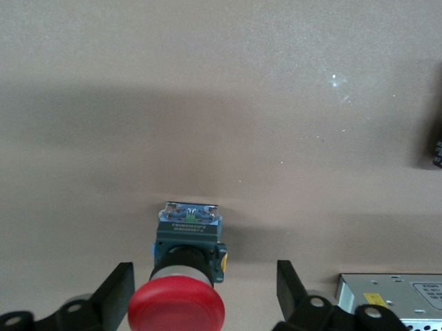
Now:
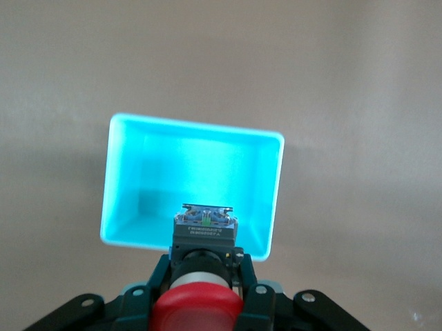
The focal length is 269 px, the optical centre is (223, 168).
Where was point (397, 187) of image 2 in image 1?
out of view
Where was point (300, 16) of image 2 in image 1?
out of view
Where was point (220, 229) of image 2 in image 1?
moved
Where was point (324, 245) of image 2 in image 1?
out of view
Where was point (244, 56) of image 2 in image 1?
out of view
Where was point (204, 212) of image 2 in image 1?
moved
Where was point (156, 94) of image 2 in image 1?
out of view
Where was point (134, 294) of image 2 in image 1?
on the gripper
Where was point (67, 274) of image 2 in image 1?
out of view
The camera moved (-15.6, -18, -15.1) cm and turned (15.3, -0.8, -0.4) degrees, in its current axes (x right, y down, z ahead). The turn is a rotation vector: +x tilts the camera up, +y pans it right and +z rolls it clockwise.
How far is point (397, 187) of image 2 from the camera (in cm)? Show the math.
In image 1: out of view, so can't triangulate
Depth ≈ 29.5 cm
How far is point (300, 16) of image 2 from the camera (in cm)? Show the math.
In image 1: out of view, so can't triangulate
Depth ≈ 28.0 cm
